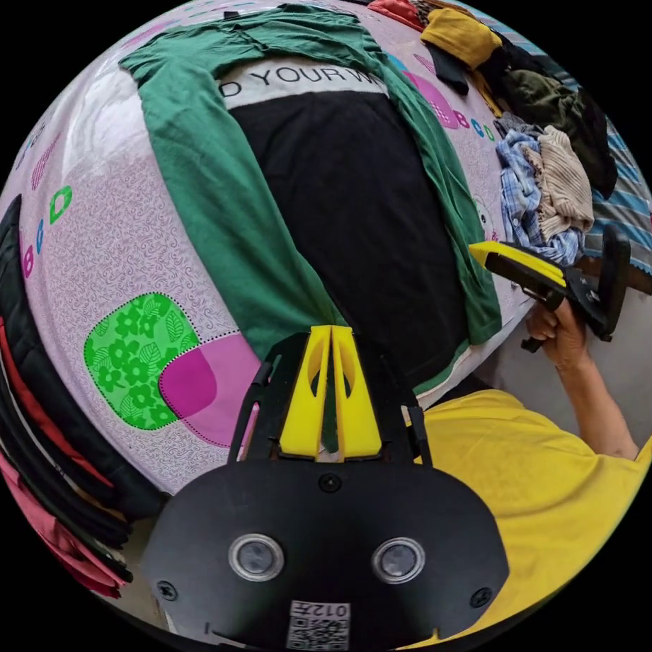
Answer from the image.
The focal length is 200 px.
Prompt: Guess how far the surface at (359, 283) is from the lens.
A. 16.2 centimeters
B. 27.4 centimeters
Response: A. 16.2 centimeters

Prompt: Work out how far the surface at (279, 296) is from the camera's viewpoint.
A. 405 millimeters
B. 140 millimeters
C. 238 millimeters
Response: B. 140 millimeters

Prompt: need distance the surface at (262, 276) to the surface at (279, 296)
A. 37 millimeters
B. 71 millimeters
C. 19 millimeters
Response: C. 19 millimeters

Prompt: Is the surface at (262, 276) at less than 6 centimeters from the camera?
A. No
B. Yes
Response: A. No

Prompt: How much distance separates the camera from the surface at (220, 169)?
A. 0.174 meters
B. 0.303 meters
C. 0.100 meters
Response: C. 0.100 meters

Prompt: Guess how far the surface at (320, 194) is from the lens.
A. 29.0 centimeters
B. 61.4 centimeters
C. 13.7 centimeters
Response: C. 13.7 centimeters

